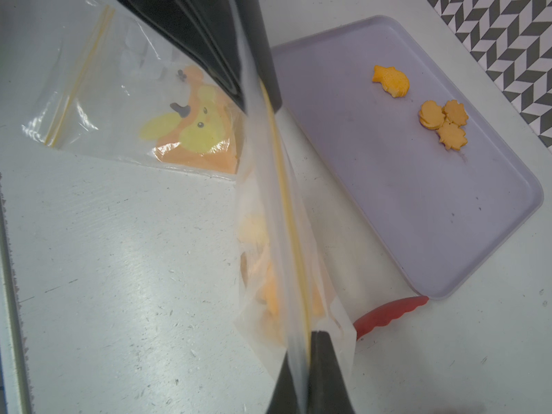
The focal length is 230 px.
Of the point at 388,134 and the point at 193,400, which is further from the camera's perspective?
the point at 388,134

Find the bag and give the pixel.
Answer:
(270, 233)

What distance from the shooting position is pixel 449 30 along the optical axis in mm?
452

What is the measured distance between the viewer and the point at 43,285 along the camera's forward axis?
220mm

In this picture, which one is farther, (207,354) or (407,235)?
(407,235)

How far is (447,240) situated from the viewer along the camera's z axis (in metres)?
0.282

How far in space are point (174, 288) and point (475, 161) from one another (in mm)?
439

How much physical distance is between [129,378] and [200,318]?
6.7 cm

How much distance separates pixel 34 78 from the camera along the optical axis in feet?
0.975

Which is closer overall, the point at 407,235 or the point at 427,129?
the point at 407,235

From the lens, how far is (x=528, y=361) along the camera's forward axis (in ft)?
0.782

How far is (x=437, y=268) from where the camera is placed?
26.6 centimetres

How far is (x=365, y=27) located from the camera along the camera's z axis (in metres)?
0.424

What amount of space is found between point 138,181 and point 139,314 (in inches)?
5.11

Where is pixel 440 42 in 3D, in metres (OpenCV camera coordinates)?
(0.316, -0.294, 0.434)

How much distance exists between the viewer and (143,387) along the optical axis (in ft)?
0.651

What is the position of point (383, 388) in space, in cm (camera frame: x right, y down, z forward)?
(10.5, 16.5, 21.4)

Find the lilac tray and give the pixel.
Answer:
(414, 197)

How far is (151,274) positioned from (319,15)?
0.467 metres
